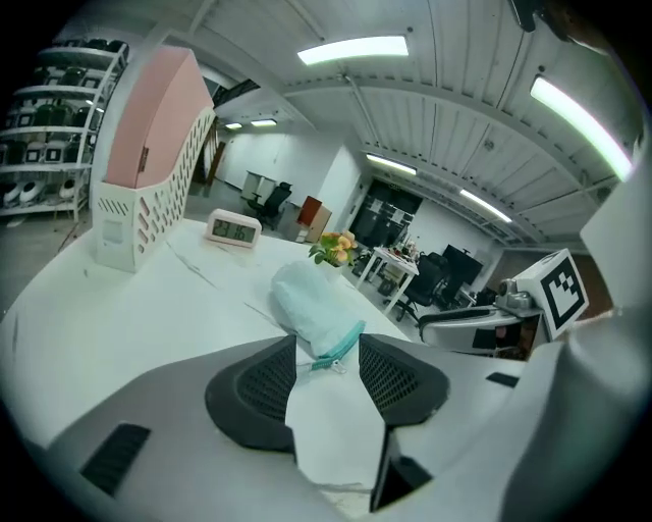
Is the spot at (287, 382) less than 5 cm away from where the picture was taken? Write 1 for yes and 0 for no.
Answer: 0
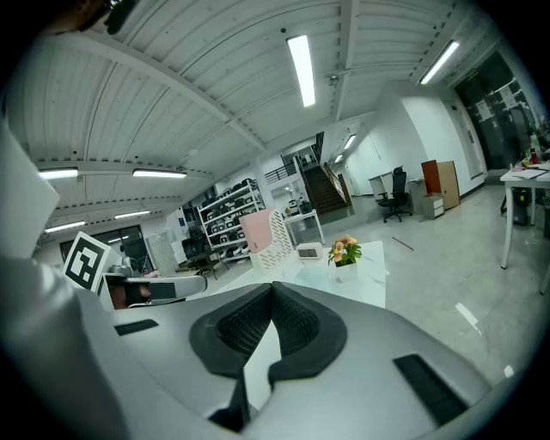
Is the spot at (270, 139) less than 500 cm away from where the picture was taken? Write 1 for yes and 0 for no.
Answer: 1
